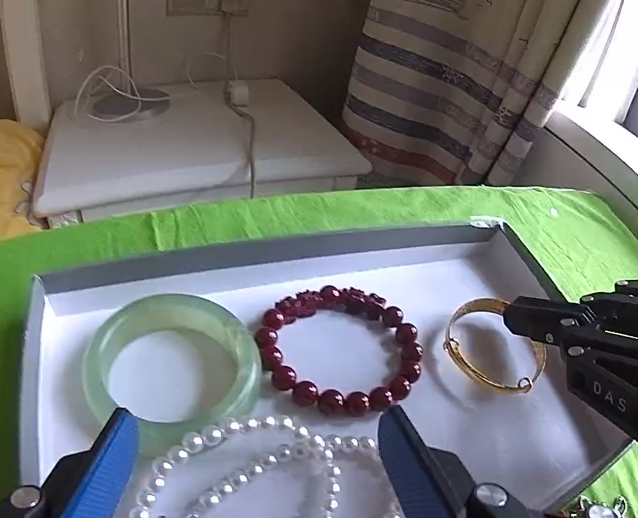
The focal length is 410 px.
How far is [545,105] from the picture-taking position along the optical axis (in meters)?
0.50

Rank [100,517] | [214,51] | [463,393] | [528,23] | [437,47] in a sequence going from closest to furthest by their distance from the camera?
[100,517] → [463,393] → [528,23] → [437,47] → [214,51]

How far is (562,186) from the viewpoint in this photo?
0.55 metres

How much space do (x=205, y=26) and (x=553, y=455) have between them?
918mm

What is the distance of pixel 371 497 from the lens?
0.15 metres

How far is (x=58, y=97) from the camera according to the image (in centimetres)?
70.6

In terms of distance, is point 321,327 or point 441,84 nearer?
point 321,327

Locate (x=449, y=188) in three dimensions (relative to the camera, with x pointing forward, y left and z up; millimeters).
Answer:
(354, -117, 64)

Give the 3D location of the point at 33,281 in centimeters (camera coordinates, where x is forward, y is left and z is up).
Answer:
(16.1, 13.3, -0.7)

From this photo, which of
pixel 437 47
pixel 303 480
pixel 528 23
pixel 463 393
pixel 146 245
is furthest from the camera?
pixel 437 47

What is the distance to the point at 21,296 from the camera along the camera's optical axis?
188 mm

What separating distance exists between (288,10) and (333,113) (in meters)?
0.31

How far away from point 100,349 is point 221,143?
0.53 metres

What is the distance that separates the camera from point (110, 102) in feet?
2.27

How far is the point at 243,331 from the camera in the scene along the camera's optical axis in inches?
7.09

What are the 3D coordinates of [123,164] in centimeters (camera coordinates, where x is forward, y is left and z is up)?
(55.8, 28.4, 14.9)

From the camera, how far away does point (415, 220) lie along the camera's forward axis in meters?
0.30

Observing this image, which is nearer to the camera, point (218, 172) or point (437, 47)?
point (218, 172)

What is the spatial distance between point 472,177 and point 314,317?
0.52 metres

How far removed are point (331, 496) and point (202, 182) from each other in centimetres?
50.5

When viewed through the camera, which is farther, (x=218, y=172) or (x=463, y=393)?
(x=218, y=172)

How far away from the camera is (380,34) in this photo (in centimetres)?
67.0

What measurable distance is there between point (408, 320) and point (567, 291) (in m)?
0.17
